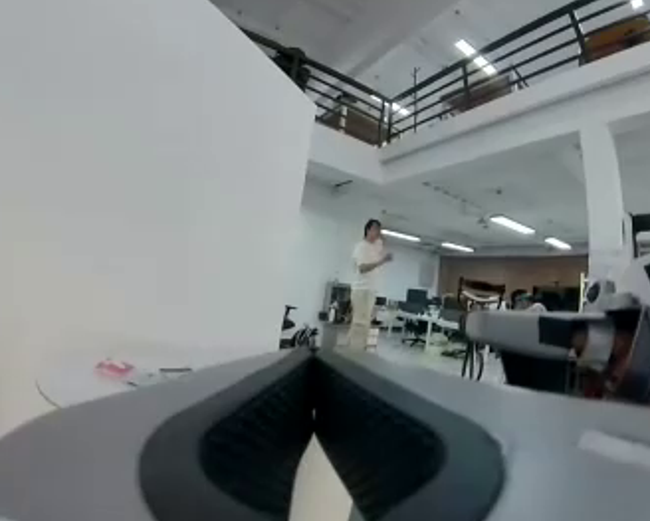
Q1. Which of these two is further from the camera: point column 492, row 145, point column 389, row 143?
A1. Point column 389, row 143.

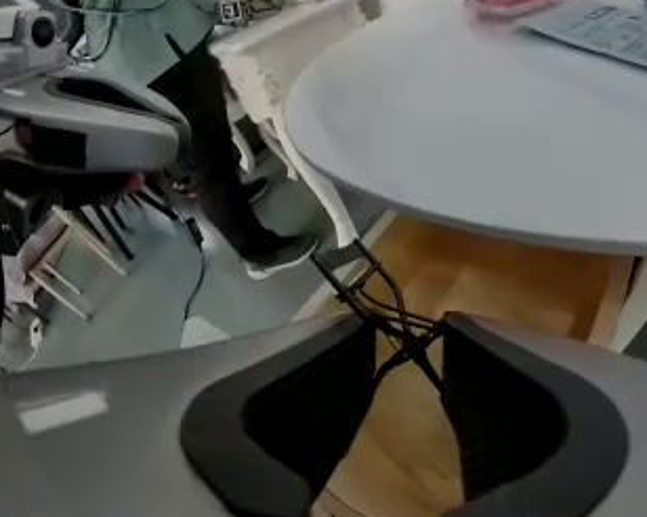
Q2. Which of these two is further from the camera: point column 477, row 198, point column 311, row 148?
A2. Point column 311, row 148.

